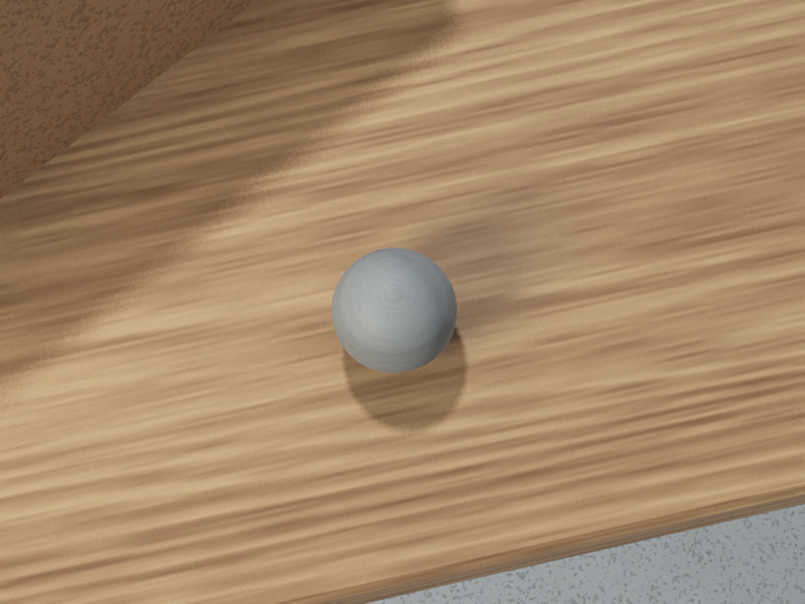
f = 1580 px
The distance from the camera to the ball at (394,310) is 345 mm.
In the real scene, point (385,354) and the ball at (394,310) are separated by 11 mm, point to point.
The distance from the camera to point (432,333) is 349 mm.
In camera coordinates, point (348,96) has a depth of 388 mm.
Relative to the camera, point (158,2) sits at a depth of 360 mm.
